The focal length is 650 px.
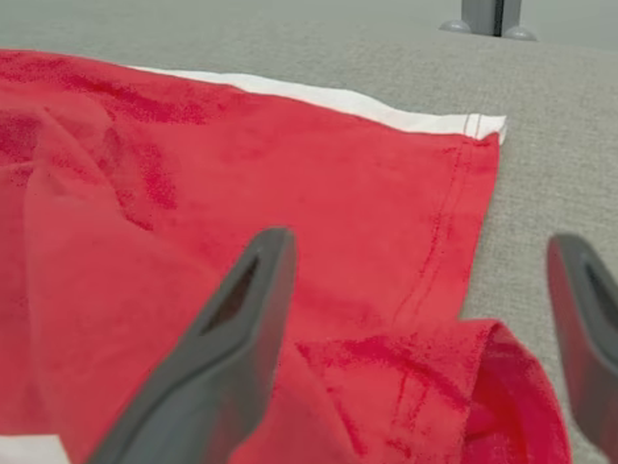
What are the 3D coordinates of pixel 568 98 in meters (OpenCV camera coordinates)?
(0.131, -0.068, 0.309)

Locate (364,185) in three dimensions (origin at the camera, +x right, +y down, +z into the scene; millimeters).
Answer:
(22, -19, 253)

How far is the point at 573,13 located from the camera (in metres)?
0.611

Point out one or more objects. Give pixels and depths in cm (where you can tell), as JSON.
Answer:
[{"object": "rumpled leg hem", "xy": [497, 406]}, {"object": "shorts", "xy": [115, 273], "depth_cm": 18.7}]

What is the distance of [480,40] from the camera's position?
38.0 cm

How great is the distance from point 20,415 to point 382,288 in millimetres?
108

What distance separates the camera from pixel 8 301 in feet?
0.689

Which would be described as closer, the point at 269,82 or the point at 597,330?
the point at 597,330

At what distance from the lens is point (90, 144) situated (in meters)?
0.262

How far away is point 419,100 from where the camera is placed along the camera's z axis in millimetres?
315

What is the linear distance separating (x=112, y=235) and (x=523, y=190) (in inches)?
5.97

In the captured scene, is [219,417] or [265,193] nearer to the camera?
[219,417]

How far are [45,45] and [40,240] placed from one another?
0.254 m

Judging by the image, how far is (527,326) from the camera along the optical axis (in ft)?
0.654

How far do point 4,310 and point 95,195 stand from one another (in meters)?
0.043

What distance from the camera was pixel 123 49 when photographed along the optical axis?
39.7 centimetres

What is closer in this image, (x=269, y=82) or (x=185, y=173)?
(x=185, y=173)

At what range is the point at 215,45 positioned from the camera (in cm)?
39.2
